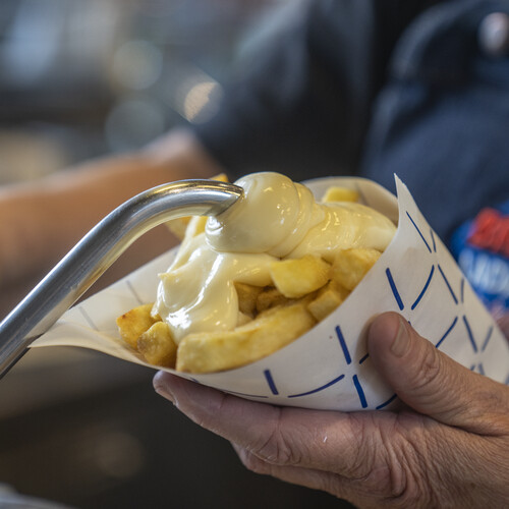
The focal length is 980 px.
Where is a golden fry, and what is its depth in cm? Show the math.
Location: (243, 340)
Edges: (177, 363), (312, 317)
Size in pixels = √((312 - 177)² + (363 - 317)²) = 143 px
True size ≈ 5.2 cm
Depth = focal length · true size / size in pixels = 980 · 5.2 / 143 = 35.6 cm
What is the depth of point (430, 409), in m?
0.397
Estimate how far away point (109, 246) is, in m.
0.349
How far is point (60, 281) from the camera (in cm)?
34.5
